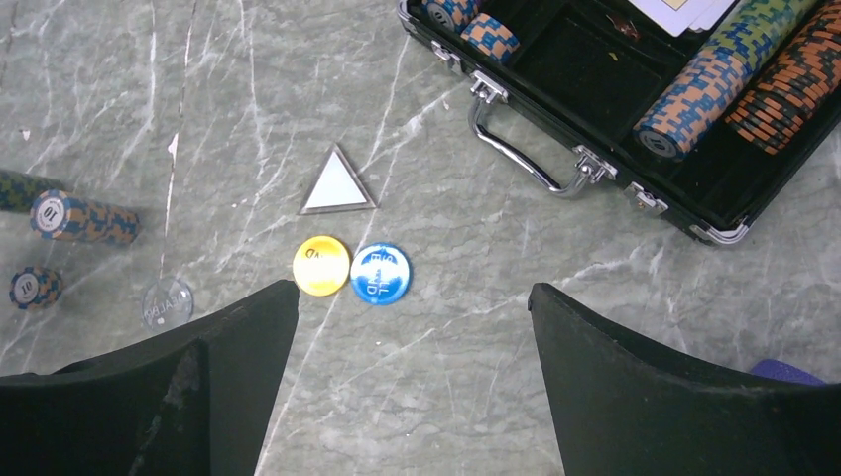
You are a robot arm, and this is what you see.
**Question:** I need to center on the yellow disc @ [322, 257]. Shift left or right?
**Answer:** left

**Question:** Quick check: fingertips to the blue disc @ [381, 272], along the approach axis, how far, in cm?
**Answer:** 12.0 cm

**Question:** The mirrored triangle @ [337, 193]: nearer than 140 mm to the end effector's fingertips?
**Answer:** nope

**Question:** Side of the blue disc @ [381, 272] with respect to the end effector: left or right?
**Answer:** left

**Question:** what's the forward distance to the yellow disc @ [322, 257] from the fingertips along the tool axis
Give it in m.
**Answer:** 0.136 m

